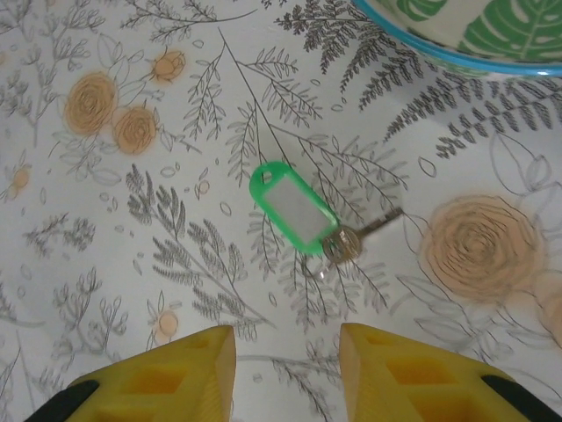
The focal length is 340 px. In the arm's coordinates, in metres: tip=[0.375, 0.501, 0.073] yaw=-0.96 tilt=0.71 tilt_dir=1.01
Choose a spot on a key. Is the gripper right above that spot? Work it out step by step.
Key: pixel (342, 245)
Where the gripper would land: (326, 321)
Offset right in the picture ≈ 0.008 m
Offset up in the picture ≈ 0.031 m
Picture right, in the arm's axes = (cos(yaw), sin(yaw)) = (cos(-0.96), sin(-0.96)) = (0.574, -0.819)
Picture up, in the arm's axes = (-sin(yaw), cos(yaw)) = (0.819, 0.574)
Move = offset right × picture right + offset up × picture up = 0.008 × (0.574, -0.819) + 0.031 × (0.819, 0.574) = (0.030, 0.011) m
New position = tip + move = (0.375, 0.501) + (0.030, 0.011) = (0.405, 0.512) m
Length of the move = √(0.030² + 0.011²) = 0.032 m
Lined up (within 0.02 m)? 0.032 ≥ 0.02, so no
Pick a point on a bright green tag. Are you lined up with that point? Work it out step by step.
Bright green tag: pixel (305, 219)
Where the gripper would land: (326, 321)
Offset right in the picture ≈ -0.007 m
Offset up in the picture ≈ 0.043 m
Picture right, in the arm's axes = (cos(yaw), sin(yaw)) = (cos(-0.96), sin(-0.96)) = (0.574, -0.819)
Picture up, in the arm's axes = (-sin(yaw), cos(yaw)) = (0.819, 0.574)
Move = offset right × picture right + offset up × picture up = -0.007 × (0.574, -0.819) + 0.043 × (0.819, 0.574) = (0.031, 0.030) m
New position = tip + move = (0.375, 0.501) + (0.031, 0.030) = (0.406, 0.531) m
Length of the move = √(0.031² + 0.030²) = 0.043 m
Lined up (within 0.02 m)? 0.043 ≥ 0.02, so no
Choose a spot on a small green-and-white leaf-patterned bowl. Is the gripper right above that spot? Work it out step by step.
Small green-and-white leaf-patterned bowl: pixel (477, 39)
Where the gripper would land: (326, 321)
Offset right in the picture ≈ 0.066 m
Offset up in the picture ≈ 0.104 m
Picture right, in the arm's axes = (cos(yaw), sin(yaw)) = (cos(-0.96), sin(-0.96)) = (0.574, -0.819)
Picture up, in the arm's axes = (-sin(yaw), cos(yaw)) = (0.819, 0.574)
Move = offset right × picture right + offset up × picture up = 0.066 × (0.574, -0.819) + 0.104 × (0.819, 0.574) = (0.123, 0.006) m
New position = tip + move = (0.375, 0.501) + (0.123, 0.006) = (0.498, 0.507) m
Length of the move = √(0.123² + 0.006²) = 0.123 m
Lined up (within 0.02 m)? 0.123 ≥ 0.02, so no
